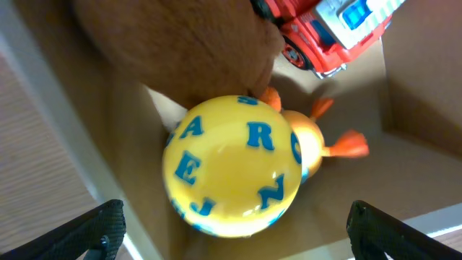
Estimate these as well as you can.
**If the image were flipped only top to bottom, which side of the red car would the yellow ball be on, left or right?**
left

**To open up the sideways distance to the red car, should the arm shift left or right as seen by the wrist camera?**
left

